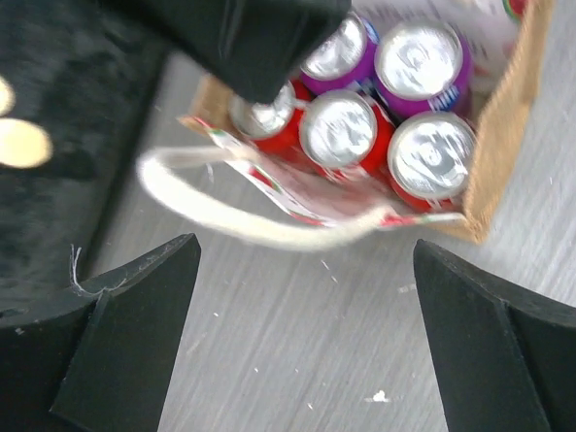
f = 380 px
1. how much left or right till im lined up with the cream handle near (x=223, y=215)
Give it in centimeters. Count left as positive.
2.8
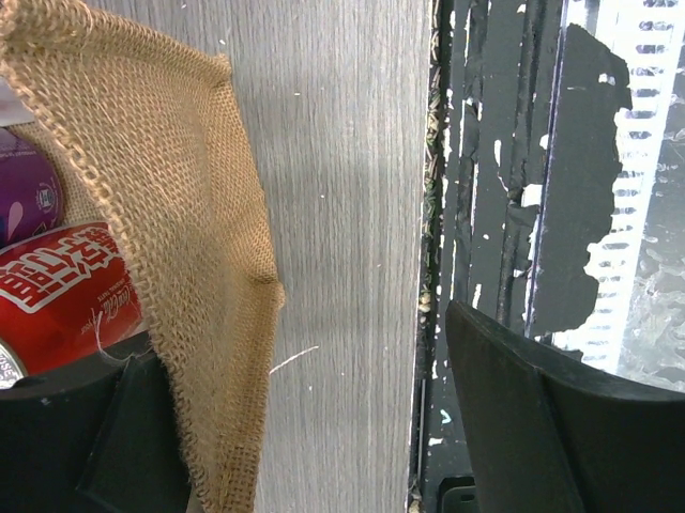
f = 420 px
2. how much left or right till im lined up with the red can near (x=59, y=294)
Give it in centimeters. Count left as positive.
10.4
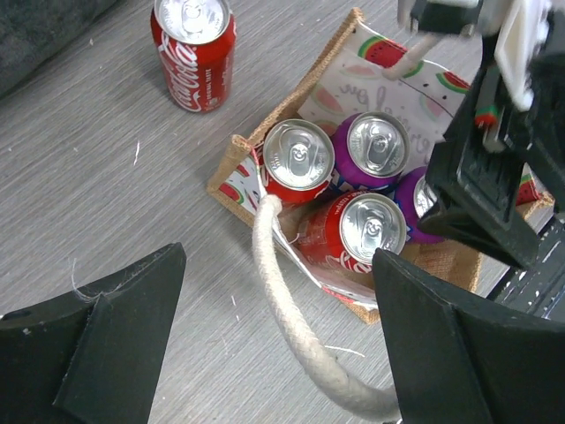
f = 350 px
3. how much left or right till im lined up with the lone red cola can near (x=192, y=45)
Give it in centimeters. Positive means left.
6.4
